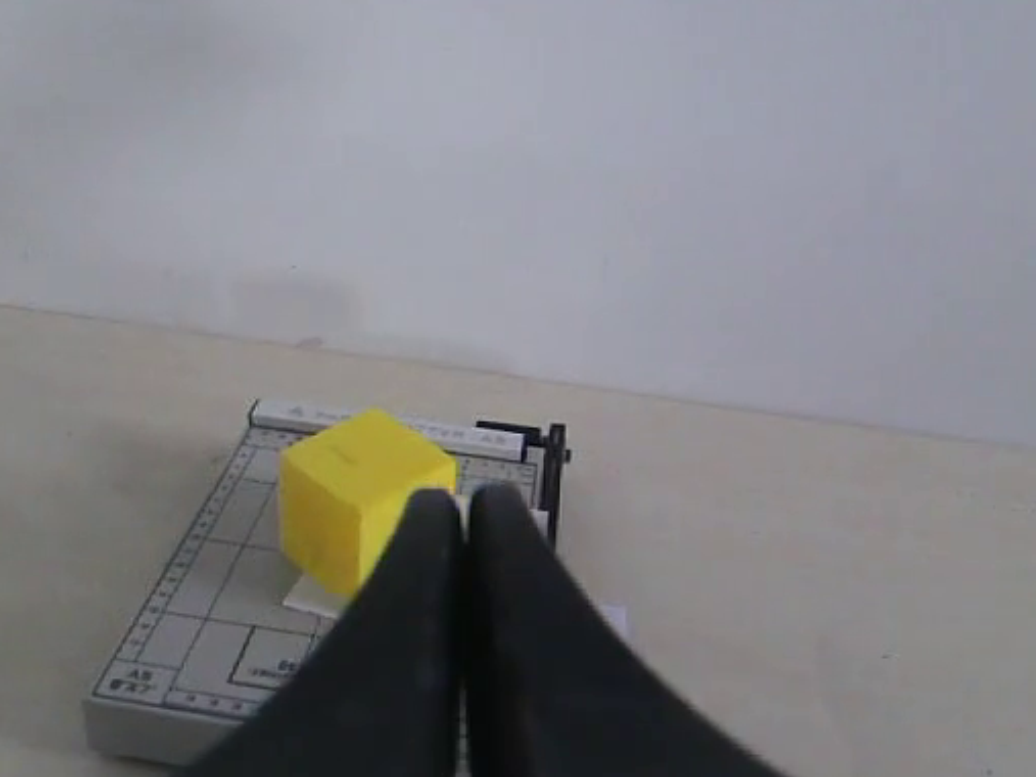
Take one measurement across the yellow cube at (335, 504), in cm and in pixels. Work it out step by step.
Real span ≈ 8.4 cm
Endpoints: (287, 555), (408, 428)
Apparent span = √((408 − 287)² + (555 − 428)²) = 175 px
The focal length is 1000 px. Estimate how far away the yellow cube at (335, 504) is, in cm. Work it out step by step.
Distance from the camera = focal length × real span / apparent span = 1000 × 8.4 / 175 = 48.0 cm
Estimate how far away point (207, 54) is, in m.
0.67
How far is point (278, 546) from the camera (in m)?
0.50
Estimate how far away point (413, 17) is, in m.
0.63
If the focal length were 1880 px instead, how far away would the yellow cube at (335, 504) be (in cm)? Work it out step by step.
Distance from the camera = focal length × real span / apparent span = 1880 × 8.4 / 175 = 90.2 cm
